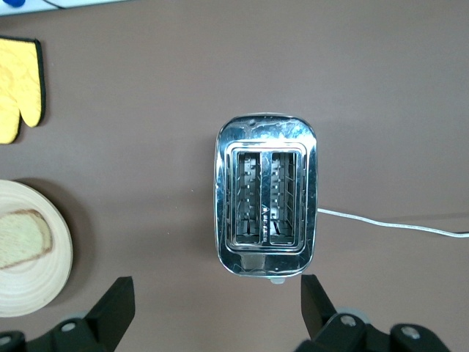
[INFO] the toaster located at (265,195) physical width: 15.1 cm
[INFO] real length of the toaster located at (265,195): 24.2 cm
